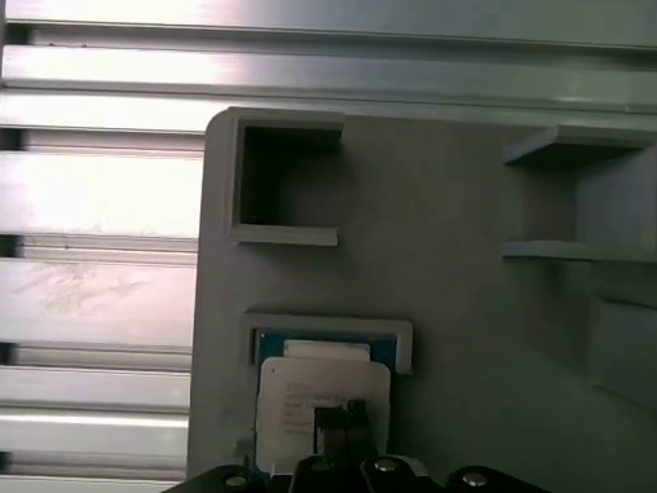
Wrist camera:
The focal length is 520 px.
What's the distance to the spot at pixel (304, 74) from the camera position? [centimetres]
19.1 cm.
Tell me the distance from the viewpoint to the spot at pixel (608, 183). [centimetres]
16.8 cm.
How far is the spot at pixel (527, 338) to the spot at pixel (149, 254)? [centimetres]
14.1 cm.
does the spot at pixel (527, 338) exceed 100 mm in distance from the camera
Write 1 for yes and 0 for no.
1
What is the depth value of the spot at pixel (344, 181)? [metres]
0.184 m.
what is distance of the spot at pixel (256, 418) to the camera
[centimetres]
16.9 cm.
